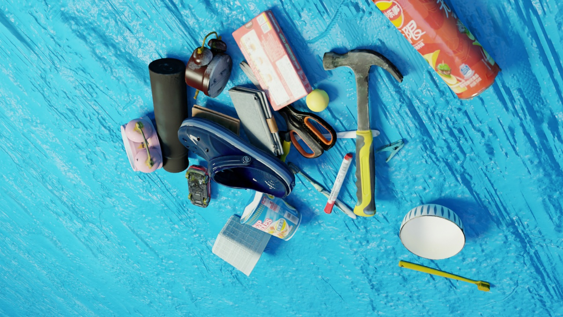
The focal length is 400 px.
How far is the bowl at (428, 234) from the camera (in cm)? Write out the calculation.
Edge pixels: (399, 234), (464, 234)
True size across the view ≈ 12.6 cm
Size in pixels = 464 - 399 = 65 px
Distance from the camera = focal length · true size / size in pixels = 400 · 12.6 / 65 = 77.5 cm
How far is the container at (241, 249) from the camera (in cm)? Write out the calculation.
Edge pixels: (219, 232), (260, 256)
True size across the view ≈ 11.5 cm
Size in pixels = √((260 - 219)² + (256 - 232)²) = 48 px
Distance from the camera = focal length · true size / size in pixels = 400 · 11.5 / 48 = 95.8 cm
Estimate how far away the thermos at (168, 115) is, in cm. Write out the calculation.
Edge pixels: (165, 58), (174, 172)
True size across the view ≈ 23.7 cm
Size in pixels = √((174 - 165)² + (172 - 58)²) = 114 px
Distance from the camera = focal length · true size / size in pixels = 400 · 23.7 / 114 = 83.2 cm
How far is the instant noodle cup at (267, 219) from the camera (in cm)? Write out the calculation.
Edge pixels: (246, 206), (298, 226)
True size across the view ≈ 12.2 cm
Size in pixels = √((298 - 246)² + (226 - 206)²) = 56 px
Distance from the camera = focal length · true size / size in pixels = 400 · 12.2 / 56 = 87.1 cm
